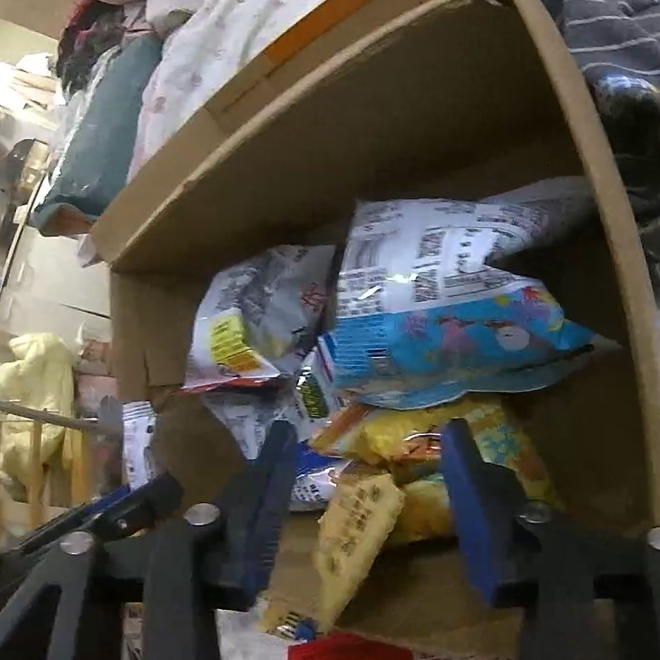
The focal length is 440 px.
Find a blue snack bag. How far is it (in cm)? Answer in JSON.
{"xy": [430, 325], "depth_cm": 13.5}
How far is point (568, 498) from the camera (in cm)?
16.0
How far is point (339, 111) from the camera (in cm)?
14.0
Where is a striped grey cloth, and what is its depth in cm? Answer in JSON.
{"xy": [654, 86], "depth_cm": 11.8}
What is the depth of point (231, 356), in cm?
20.2
